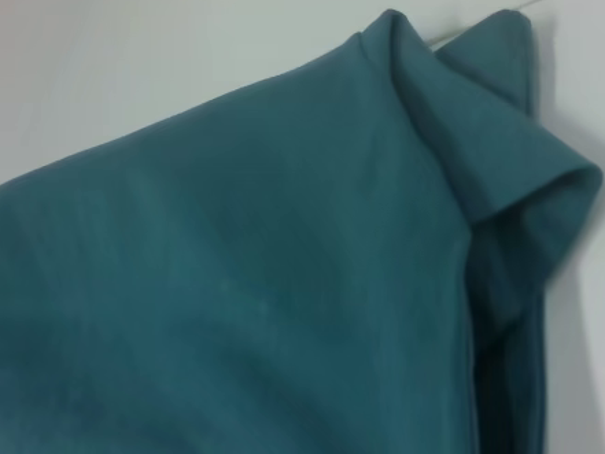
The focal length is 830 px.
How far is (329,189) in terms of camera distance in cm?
32.5

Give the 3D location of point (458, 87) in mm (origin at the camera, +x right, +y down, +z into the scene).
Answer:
(59, -53, 319)

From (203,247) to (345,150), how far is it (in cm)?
7.0

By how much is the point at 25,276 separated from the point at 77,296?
0.154ft

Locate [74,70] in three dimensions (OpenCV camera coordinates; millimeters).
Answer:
(-139, -95, 510)

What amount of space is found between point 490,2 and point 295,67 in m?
0.092

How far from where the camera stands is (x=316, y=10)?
0.409 metres

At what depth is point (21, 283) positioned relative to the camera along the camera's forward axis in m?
0.404

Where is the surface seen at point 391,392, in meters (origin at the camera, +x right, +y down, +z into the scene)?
(0.028, 0.052, 0.257)

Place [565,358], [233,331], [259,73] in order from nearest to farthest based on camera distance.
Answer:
1. [565,358]
2. [233,331]
3. [259,73]

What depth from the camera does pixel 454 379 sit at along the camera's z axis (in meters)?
0.250

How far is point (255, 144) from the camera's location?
0.366 meters

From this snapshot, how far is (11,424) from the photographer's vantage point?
1.131ft

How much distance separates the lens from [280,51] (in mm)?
404

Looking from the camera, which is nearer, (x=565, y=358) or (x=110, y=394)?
(x=565, y=358)

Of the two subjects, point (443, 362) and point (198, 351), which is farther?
point (198, 351)

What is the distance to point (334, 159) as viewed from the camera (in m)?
0.334

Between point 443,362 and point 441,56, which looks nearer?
point 443,362

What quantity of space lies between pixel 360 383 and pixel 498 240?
0.216 ft

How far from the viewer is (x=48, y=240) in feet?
1.356

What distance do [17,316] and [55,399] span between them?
68mm

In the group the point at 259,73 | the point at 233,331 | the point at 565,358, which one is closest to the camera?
the point at 565,358

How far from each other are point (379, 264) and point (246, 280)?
0.186 ft
